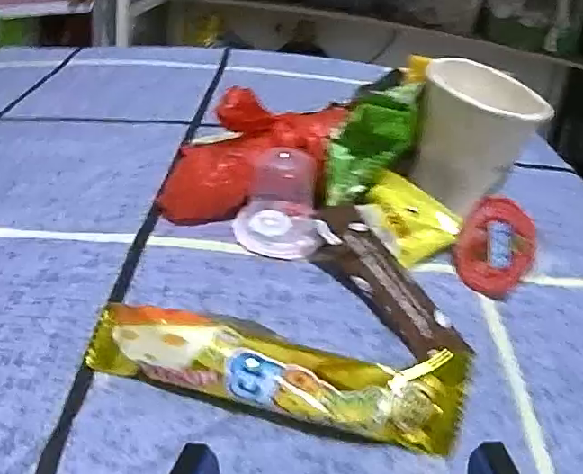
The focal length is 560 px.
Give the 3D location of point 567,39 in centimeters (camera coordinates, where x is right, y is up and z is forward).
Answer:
(65.0, 50.2, 116.5)

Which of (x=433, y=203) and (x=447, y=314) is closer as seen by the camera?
(x=447, y=314)

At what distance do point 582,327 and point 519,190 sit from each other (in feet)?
0.488

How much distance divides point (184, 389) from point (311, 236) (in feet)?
0.360

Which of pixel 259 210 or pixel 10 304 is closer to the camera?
pixel 10 304

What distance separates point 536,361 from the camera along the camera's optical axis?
0.218 m

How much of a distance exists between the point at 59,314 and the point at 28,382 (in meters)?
0.038

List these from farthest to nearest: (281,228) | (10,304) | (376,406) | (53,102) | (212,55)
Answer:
(212,55) → (53,102) → (281,228) → (10,304) → (376,406)

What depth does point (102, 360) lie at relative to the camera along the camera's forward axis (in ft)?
0.620

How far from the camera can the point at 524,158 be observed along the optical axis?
0.418m

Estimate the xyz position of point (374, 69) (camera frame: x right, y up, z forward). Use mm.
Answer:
(84, 178, 562)

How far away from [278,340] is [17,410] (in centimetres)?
9.6

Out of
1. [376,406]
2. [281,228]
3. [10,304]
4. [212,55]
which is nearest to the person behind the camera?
[376,406]

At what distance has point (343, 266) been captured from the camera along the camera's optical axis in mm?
245

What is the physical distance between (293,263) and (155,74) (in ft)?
1.030

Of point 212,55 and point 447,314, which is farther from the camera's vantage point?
point 212,55

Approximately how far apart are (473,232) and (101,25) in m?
0.878

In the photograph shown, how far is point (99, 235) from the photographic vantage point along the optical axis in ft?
0.865

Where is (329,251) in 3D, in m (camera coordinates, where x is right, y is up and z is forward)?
(0.017, -0.007, 0.251)

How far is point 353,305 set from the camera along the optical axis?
237mm

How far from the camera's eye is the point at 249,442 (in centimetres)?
17.0

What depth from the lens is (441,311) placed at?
0.789 feet

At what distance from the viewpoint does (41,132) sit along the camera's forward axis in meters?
0.365
